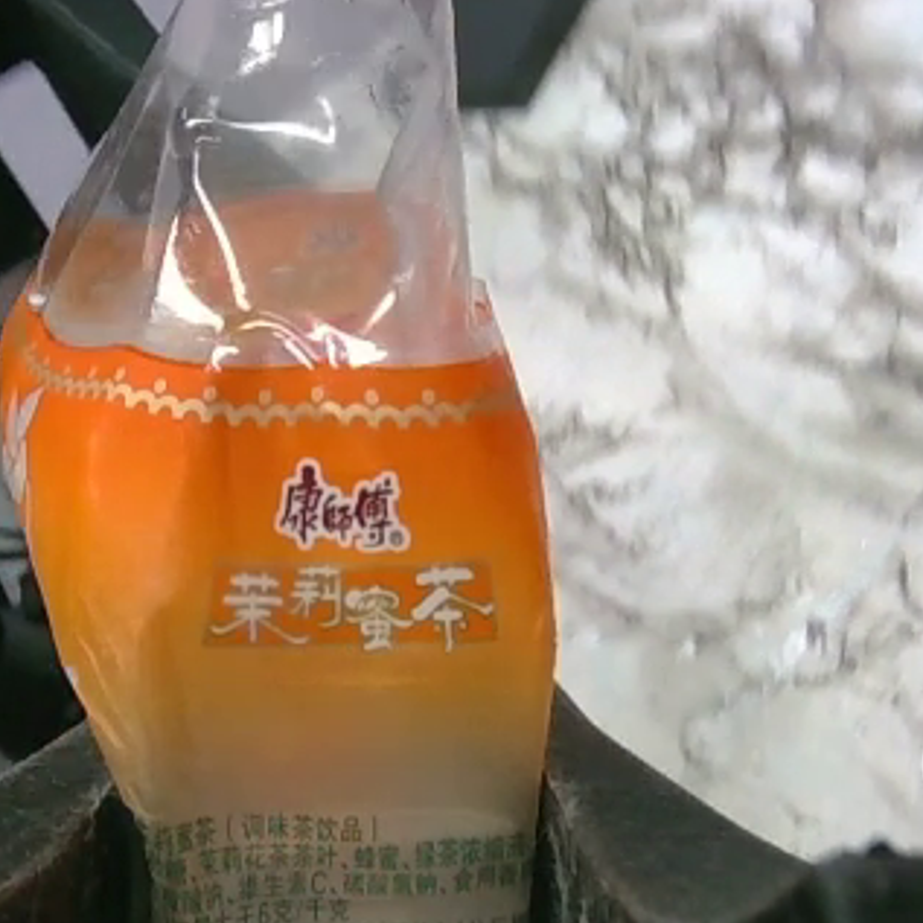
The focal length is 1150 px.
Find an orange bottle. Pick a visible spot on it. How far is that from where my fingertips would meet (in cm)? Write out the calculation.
Where the fingertips would meet: at (363, 662), depth ≈ 14.9 cm
Orange bottle: at (272, 467), depth ≈ 8.6 cm
Ahead = object depth − fingertip depth = 8.6 − 14.9 = -6.3 cm
Right of the fingertips ≈ -0.4 cm
Down from the fingertips ≈ -2.3 cm
Distance = √(ahead² + right² + down²) = √((-6.3)² + (-0.4)² + (-2.3)²) = 6.7 cm
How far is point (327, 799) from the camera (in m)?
0.088
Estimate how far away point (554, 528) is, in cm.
47.8
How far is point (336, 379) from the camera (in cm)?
8.8
